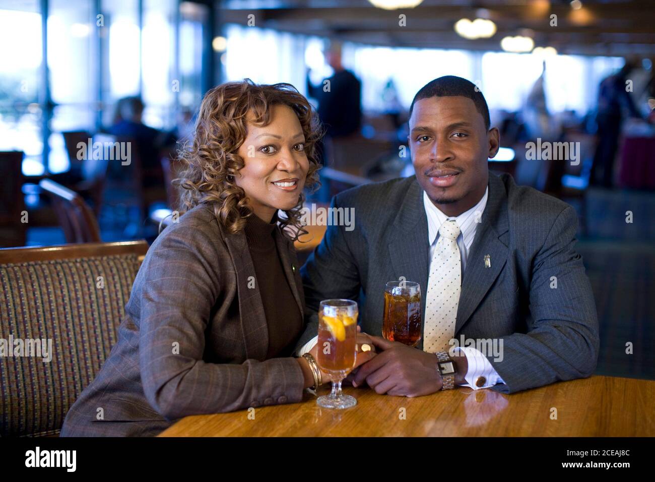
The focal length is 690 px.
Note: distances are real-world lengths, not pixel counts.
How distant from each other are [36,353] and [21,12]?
6843mm

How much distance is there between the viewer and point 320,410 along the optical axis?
1318 mm

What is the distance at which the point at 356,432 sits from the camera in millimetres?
1215

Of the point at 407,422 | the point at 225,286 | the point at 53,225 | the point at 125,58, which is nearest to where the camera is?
the point at 407,422

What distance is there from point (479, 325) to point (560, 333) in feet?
0.84

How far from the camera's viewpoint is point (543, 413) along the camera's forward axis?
52.4 inches

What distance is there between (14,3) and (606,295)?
6.52 m

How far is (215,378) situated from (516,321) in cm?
89

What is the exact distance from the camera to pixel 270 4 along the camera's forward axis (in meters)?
11.8

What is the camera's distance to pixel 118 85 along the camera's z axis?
9062mm

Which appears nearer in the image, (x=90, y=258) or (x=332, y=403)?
(x=332, y=403)

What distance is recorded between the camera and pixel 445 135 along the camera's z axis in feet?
5.91

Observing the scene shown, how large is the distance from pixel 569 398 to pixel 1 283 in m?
1.31

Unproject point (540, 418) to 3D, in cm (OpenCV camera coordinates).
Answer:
(40, 34, 131)

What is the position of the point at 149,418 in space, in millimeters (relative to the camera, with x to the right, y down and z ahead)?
(-389, 388, 1511)

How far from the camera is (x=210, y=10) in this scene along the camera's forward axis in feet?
34.4

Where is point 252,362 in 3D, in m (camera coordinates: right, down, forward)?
(-0.15, 0.24, 1.36)

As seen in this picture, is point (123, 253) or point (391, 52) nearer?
point (123, 253)

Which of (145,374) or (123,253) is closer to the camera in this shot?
(145,374)

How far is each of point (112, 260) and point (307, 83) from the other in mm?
5314

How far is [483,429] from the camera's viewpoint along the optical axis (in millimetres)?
1250

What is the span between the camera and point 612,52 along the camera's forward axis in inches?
862

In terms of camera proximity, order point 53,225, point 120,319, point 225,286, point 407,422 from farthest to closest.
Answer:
point 53,225, point 120,319, point 225,286, point 407,422
